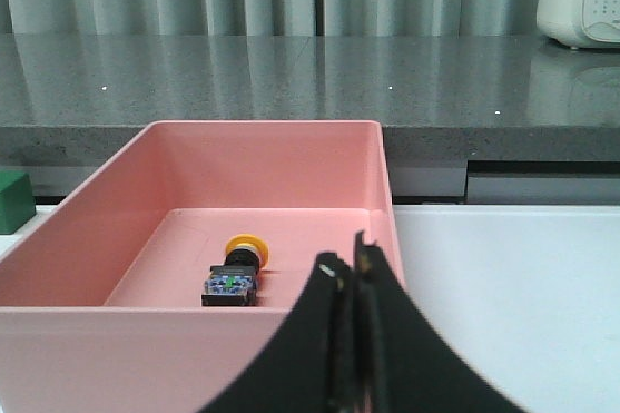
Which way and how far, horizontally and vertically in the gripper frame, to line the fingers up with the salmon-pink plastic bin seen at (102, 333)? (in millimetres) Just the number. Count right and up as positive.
(-128, -123)
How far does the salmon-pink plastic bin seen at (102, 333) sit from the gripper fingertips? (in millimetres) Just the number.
223
